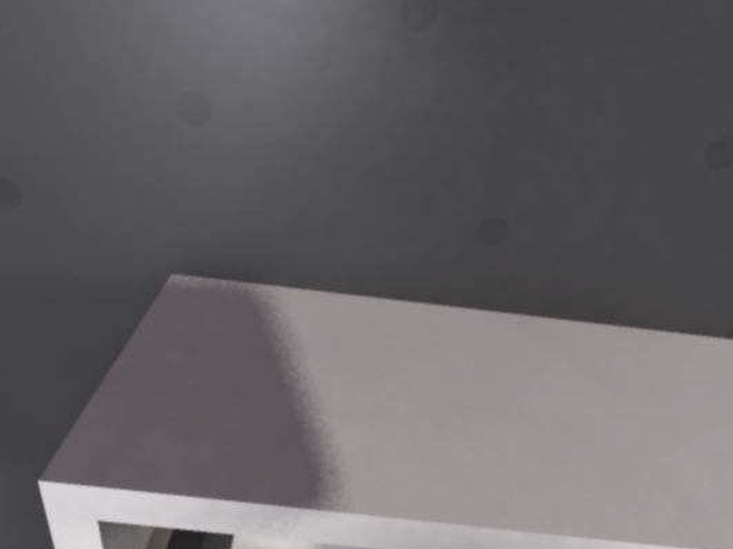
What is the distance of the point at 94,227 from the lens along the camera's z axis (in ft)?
0.42

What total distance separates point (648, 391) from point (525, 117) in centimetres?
6.2

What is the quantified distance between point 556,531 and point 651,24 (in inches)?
3.55

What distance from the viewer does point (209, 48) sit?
11.0 cm

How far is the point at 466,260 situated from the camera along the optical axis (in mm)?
131

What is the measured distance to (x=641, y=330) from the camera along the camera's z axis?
139 millimetres

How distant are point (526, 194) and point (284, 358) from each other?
0.06 meters

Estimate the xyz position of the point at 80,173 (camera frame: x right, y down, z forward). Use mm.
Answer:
(-62, -22, 123)

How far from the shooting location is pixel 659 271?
0.13 metres

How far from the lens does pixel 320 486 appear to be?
0.288 ft

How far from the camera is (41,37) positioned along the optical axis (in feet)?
0.36

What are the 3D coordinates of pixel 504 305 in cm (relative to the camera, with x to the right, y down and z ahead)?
(3.3, 0.7, 13.7)

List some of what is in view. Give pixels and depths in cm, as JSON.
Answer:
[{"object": "bin", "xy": [430, 457], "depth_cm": 9.5}]

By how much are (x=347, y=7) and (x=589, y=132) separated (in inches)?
2.10

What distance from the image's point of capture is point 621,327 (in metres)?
0.14
